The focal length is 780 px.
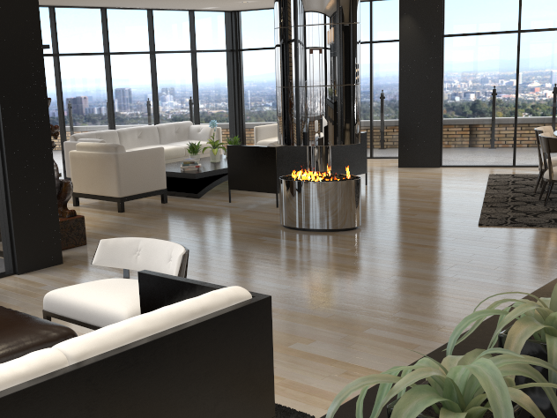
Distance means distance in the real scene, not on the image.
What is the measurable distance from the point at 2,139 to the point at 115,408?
4.45 m

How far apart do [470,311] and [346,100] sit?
312 cm

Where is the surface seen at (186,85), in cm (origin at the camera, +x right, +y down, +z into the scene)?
(-164, -217, 1381)

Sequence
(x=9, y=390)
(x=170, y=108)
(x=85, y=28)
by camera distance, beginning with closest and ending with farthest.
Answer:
(x=9, y=390)
(x=85, y=28)
(x=170, y=108)

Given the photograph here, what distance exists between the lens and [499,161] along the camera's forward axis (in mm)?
12567

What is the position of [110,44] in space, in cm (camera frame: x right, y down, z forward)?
(-269, -263, 1241)

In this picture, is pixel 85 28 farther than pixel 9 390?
Yes

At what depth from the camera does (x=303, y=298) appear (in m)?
5.83

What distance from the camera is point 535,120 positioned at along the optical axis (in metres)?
12.3

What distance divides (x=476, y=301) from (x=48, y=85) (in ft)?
26.4

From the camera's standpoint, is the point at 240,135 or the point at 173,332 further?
the point at 240,135

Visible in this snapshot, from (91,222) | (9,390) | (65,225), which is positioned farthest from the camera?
(91,222)

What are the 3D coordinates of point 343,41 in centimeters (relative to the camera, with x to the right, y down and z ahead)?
(62, -164, 780)

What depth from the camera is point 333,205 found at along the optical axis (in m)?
8.07

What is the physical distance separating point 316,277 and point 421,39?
23.3 feet

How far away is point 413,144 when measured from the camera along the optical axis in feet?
42.0

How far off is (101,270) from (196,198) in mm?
3808

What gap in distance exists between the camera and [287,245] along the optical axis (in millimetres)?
7585

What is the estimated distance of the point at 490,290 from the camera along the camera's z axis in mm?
5922

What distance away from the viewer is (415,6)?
40.7ft

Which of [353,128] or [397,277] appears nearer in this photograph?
[397,277]

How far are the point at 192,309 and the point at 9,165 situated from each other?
4142 millimetres

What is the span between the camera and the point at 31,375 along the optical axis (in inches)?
96.0
